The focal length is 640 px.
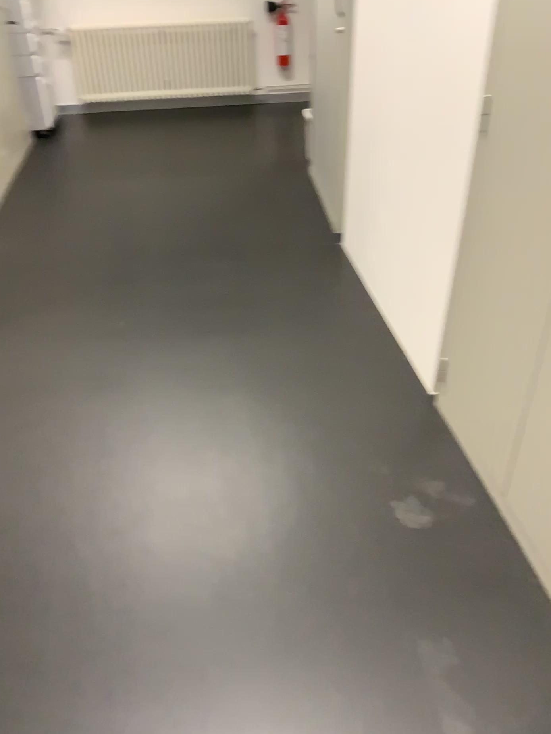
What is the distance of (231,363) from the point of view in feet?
7.90

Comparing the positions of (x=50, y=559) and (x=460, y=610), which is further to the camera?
(x=50, y=559)

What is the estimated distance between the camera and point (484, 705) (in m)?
1.34

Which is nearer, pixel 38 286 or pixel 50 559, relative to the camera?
pixel 50 559

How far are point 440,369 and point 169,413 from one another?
3.14ft

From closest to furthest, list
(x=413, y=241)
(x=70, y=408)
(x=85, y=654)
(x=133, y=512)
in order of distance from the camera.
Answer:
1. (x=85, y=654)
2. (x=133, y=512)
3. (x=70, y=408)
4. (x=413, y=241)

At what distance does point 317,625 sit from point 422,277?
1.31m

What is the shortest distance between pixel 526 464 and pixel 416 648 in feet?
1.77

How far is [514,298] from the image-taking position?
162cm

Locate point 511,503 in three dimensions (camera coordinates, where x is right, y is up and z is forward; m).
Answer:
(0.64, -0.37, 1.74)

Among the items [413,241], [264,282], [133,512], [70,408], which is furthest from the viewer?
[264,282]

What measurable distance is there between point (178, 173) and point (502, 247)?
3030mm

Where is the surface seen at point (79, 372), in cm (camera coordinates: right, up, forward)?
(-73, -2, 238)

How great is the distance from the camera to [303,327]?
261 centimetres

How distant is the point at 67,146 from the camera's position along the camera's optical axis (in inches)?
191

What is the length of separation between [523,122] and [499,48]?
0.97 feet

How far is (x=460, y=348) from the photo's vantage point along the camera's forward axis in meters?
2.02

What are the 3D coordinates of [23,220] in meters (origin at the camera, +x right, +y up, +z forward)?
(-1.44, 0.84, 3.63)

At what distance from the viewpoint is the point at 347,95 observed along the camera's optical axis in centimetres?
289

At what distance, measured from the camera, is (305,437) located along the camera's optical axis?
205 centimetres

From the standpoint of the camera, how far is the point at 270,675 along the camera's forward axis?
4.61 feet

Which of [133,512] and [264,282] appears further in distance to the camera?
[264,282]

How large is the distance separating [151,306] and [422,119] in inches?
52.8
